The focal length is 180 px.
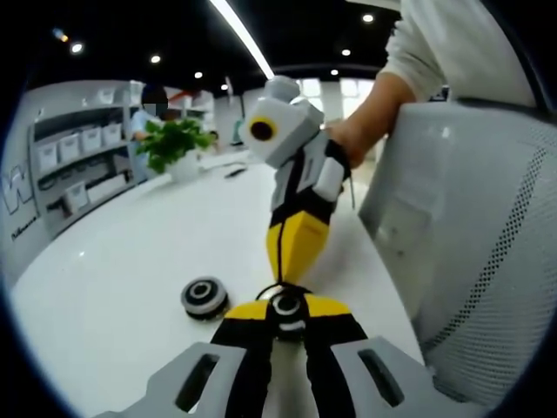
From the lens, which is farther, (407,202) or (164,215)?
(164,215)

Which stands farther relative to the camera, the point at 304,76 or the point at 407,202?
the point at 304,76

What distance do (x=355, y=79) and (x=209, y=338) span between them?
5893 mm

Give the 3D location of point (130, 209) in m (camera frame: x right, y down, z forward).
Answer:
(-0.506, -0.012, 0.461)

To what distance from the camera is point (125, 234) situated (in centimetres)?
29.0

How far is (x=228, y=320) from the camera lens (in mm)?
76

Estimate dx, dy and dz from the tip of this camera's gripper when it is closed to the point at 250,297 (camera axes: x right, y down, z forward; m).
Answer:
(-0.033, 0.016, 0.034)

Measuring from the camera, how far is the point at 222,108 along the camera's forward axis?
14.916 ft

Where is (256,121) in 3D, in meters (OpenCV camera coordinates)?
(-0.025, -0.086, 0.158)

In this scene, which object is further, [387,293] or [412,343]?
[387,293]

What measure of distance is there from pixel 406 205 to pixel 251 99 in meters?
5.573

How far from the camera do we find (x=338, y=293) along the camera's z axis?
0.470 ft

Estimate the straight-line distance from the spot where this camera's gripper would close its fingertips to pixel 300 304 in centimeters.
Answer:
0.9

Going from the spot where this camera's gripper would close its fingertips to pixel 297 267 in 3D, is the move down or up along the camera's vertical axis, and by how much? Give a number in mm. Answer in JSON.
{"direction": "up", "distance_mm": 22}

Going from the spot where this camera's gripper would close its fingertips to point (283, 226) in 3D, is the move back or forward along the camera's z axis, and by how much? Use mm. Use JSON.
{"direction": "forward", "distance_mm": 28}

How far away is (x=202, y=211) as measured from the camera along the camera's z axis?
1.158ft

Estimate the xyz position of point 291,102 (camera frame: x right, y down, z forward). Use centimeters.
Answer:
(0.8, -11.2, 16.4)

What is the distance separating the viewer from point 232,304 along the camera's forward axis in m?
0.143

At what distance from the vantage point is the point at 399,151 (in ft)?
0.720

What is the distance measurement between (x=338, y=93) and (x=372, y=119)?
535.5 cm

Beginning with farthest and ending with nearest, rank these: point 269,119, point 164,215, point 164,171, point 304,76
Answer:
point 304,76 → point 164,171 → point 164,215 → point 269,119

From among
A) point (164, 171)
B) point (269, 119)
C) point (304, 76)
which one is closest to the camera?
point (269, 119)

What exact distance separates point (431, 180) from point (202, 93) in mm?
4851

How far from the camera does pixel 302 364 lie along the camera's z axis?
0.089m

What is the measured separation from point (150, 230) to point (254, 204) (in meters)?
0.223

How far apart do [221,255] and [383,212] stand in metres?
0.227

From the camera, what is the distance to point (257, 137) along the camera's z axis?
169 mm
